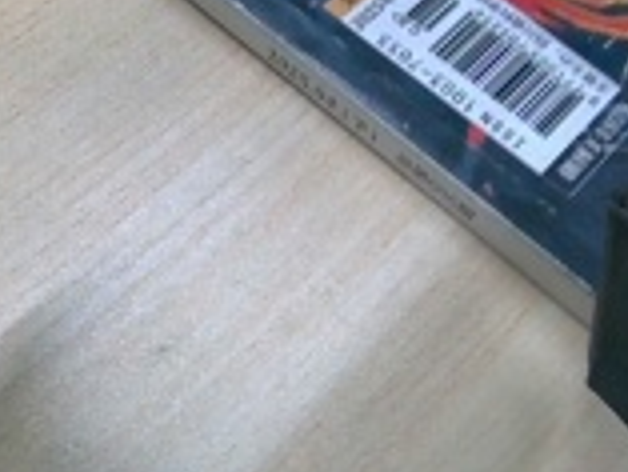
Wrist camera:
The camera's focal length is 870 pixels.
Input: please estimate depth for the spot at pixel (274, 318)
Measure in cm.
Output: 12.0 cm
Input: In the actual world, the spot at pixel (274, 318) is how far from the spot at pixel (126, 150) in cm?
Output: 3.4 cm
Input: For this image, determine the depth of the spot at pixel (298, 254). Measure in cm.
Output: 12.4 cm
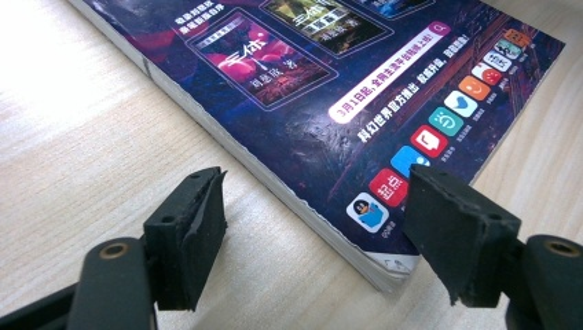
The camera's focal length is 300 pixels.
Input: please estimate depth for the spot at pixel (359, 222)
Measure in cm.
Output: 10.2 cm
Input: In the actual world, the spot at pixel (90, 136) is how far from the spot at pixel (389, 28) in cm?
Output: 15.5 cm
Input: For this image, determine the depth of the spot at pixel (90, 136). Measure in cm.
Output: 12.4 cm
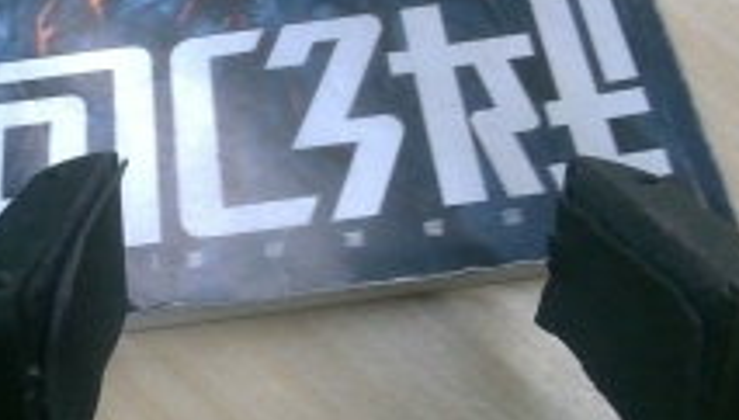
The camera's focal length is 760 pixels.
Input: please estimate depth for the spot at pixel (643, 164)
Measure in cm.
Output: 13.6 cm
Input: In the actual world, the spot at pixel (39, 373) is how far from the spot at pixel (303, 241) in cm?
Output: 6.5 cm
Input: For this image, determine the depth of the spot at pixel (303, 241). Measure in cm.
Output: 12.8 cm
